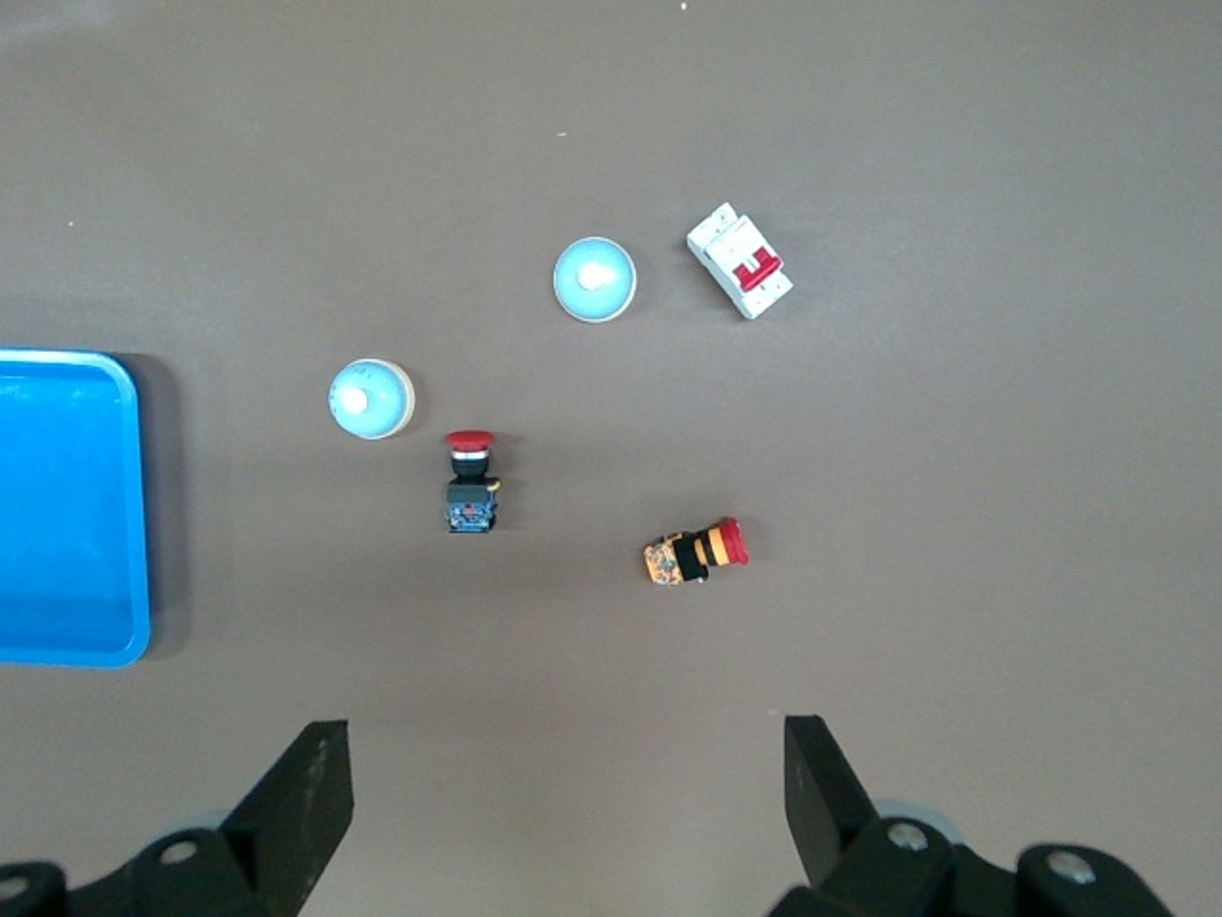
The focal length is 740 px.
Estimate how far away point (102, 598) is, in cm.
63.4
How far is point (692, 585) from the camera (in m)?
0.605
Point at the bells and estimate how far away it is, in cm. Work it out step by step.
Pixel: (367, 400)
Edge pixels: (329, 399), (413, 399)
Size in the image = 413 − 329 = 84 px
Actual size ≈ 6.2 cm
Depth = focal length × actual size ÷ size in the image = 740 × 6.2 ÷ 84 = 54.6 cm
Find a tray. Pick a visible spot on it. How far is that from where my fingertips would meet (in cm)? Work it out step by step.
Where the fingertips would meet: at (566, 730), depth ≈ 16.4 cm
Tray: at (67, 505), depth ≈ 62.3 cm
Ahead = object depth − fingertip depth = 62.3 − 16.4 = 45.9 cm
Right of the fingertips ≈ -45.6 cm
Down from the fingertips ≈ -2.2 cm
Straight-line distance = √(ahead² + right² + down²) = √(45.9² + (-45.6)² + (-2.2)²) = 64.7 cm
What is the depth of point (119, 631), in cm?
62.2
